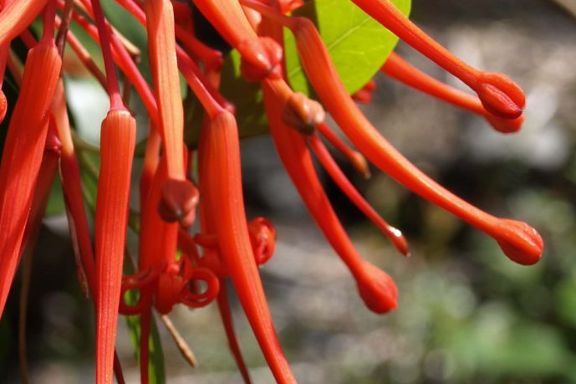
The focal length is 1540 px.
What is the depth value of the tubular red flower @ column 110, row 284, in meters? 0.140
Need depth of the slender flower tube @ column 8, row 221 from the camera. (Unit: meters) 0.140
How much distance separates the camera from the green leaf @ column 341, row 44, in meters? 0.163
